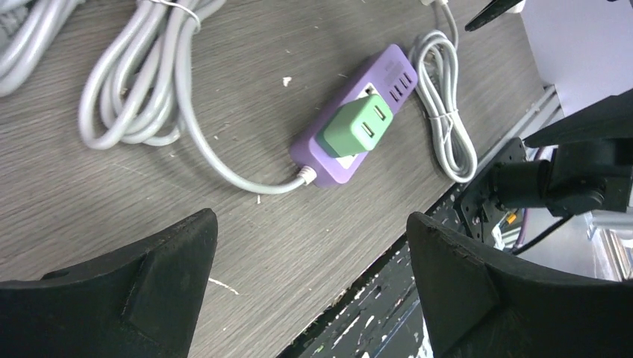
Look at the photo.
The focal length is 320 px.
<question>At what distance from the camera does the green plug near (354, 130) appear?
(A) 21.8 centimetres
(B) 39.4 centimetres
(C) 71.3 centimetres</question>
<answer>(A)</answer>
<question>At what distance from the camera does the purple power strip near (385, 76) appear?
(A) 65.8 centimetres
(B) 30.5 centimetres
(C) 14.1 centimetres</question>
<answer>(B)</answer>
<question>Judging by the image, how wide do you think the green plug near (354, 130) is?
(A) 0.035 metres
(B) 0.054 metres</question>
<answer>(B)</answer>
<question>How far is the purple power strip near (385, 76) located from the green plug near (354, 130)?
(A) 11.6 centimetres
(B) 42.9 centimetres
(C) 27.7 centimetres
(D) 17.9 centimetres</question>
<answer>(A)</answer>
